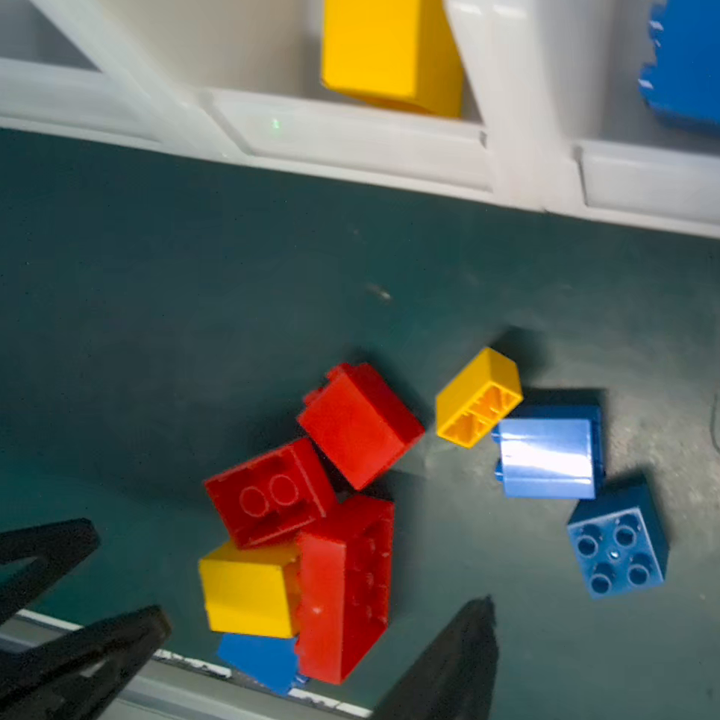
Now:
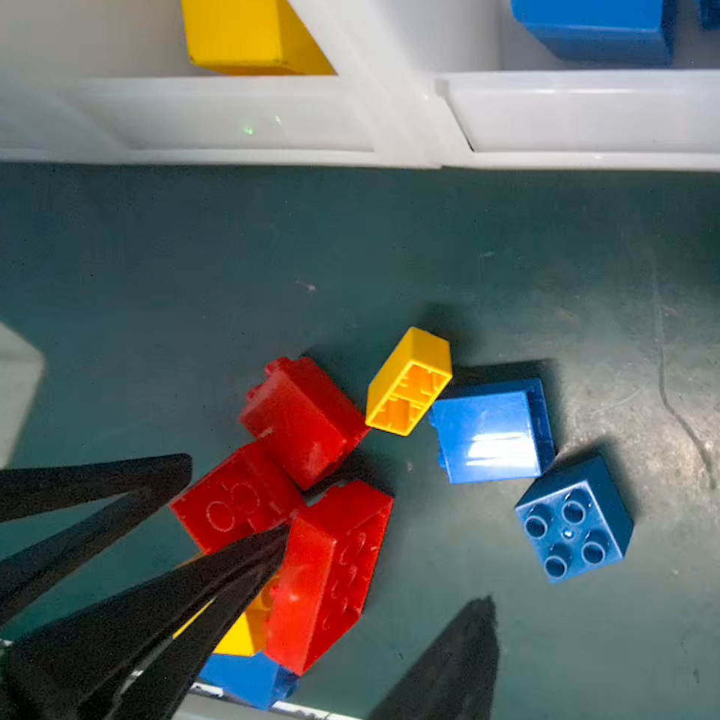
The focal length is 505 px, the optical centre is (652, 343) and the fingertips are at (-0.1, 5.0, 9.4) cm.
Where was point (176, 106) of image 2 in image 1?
[308, 125]
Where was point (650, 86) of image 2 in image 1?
out of view
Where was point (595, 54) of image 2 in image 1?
[698, 131]
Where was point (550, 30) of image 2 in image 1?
[670, 112]
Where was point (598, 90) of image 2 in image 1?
[718, 174]
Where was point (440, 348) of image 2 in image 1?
[510, 369]
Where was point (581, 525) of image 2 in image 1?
[630, 548]
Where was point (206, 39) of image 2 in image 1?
[343, 67]
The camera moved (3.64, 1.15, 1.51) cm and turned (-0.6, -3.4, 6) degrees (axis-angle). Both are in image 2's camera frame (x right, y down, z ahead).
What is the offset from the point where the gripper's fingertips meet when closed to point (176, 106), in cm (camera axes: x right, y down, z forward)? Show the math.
In image 1: (308, 125)
Lens distortion: small
With the camera's turn undone = (308, 125) rotated by (0.6, 3.4, -6) degrees = (329, 162)
Shift in x = 329 - 176 = 153 px
Pixels from centre = 329 - 652 = -323 px
Depth = (focal length * move right - pixels from centre * move ahead) / shift = (505 * 3.64 - (-323) * 1.51) / 153 = (1838.2 - (-487.73)) / 153 = 2325.93 / 153 = 15.2 cm
Right of the camera ≈ -14.5 cm
Down from the camera ≈ -6.7 cm
From the fingertips = (right, down, depth) - fingertips = (-14.5, -6.7, 15.2) - (-0.1, 5.0, 9.4) = (-14.4, -11.7, 5.8) cm
Between the fingers? no
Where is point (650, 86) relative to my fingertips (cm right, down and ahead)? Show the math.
In image 1: out of view, so can't triangulate
Depth ≈ 12.8 cm
Right of the camera ≈ -0.1 cm
Down from the camera ≈ -6.1 cm
From the fingertips = (right, down, depth) - fingertips = (-0.1, -6.1, 12.8) - (-0.1, 5.0, 9.4) = (0.0, -11.1, 3.4) cm
Between the fingers? no
